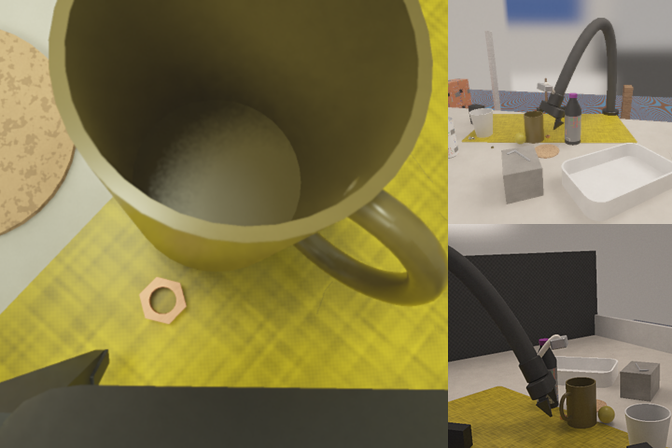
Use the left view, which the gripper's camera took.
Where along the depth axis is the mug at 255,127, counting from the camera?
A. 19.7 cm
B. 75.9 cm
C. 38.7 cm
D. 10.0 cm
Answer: A
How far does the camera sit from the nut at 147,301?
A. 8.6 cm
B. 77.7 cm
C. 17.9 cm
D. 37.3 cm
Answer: C
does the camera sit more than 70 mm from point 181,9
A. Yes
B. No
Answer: A
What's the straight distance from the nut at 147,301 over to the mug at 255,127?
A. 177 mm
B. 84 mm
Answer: B
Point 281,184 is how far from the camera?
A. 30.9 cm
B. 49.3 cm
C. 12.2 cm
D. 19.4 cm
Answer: D
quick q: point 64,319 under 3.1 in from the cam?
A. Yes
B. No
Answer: B
